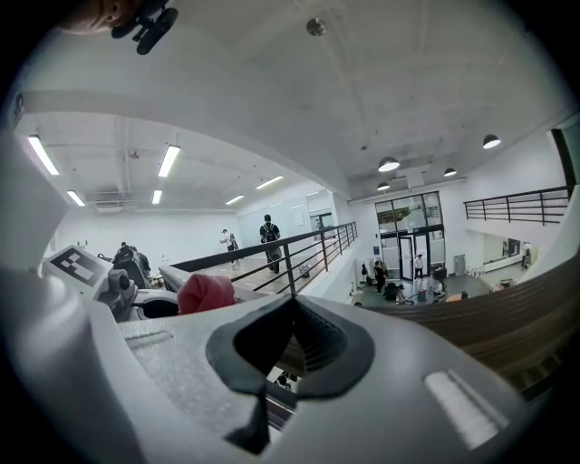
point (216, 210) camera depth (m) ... 6.1
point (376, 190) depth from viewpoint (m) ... 6.1
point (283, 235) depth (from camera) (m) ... 5.6
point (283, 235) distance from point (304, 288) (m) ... 3.7
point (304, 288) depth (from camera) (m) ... 2.0
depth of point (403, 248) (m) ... 5.9
